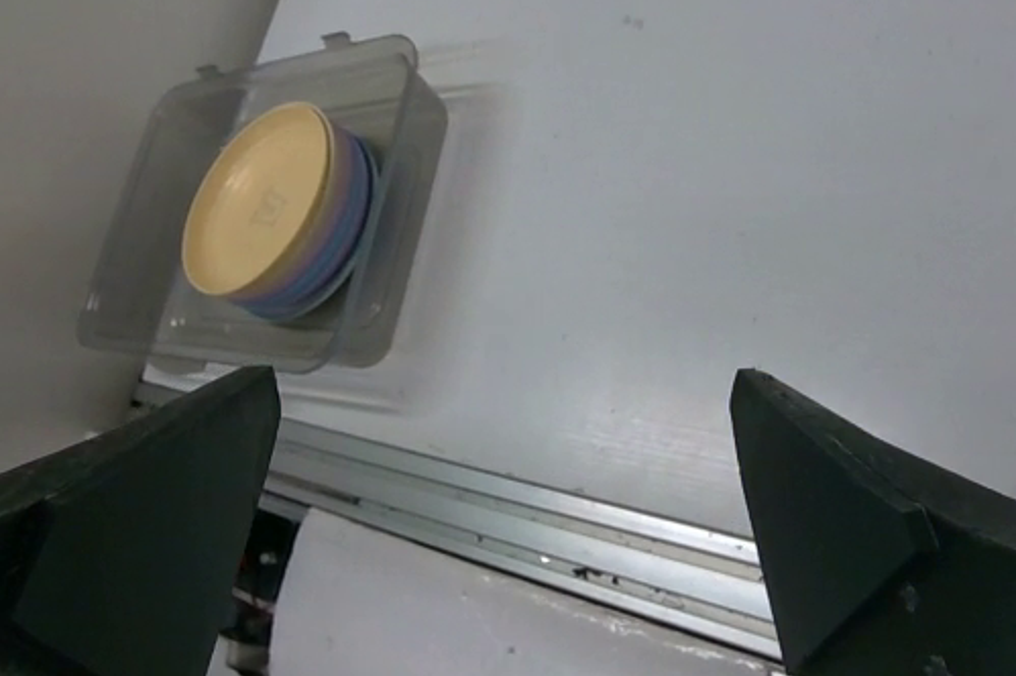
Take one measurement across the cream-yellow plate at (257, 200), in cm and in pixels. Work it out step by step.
Actual size ≈ 20.2 cm
Edges: (198, 290), (318, 110)
Size in pixels = √((318 - 198)² + (290 - 110)²) = 216 px
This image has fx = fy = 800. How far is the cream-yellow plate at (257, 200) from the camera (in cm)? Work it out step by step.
Distance = focal length · actual size / size in pixels = 800 · 20.2 / 216 = 74.8 cm
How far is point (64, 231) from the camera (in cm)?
88.9
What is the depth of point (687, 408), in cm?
53.1
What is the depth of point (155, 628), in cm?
10.4
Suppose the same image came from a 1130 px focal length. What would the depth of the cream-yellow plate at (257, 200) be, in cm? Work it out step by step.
Distance = focal length · actual size / size in pixels = 1130 · 20.2 / 216 = 105.7 cm
